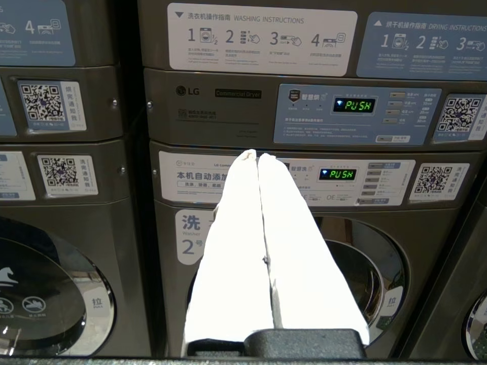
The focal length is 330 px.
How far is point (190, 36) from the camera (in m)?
0.508
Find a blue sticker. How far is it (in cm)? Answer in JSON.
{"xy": [421, 46], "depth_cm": 52.2}
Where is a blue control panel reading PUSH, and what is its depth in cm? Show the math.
Location: (328, 115)
Edge pixels: (276, 113), (431, 118)
Span in pixels = √((431 - 276)² + (118 - 113)²) = 155 px
Physical span ≈ 27.9 cm
Depth = focal length · physical span / span in pixels = 330 · 27.9 / 155 = 59.4 cm
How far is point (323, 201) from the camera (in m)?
0.660
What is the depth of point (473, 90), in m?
0.569
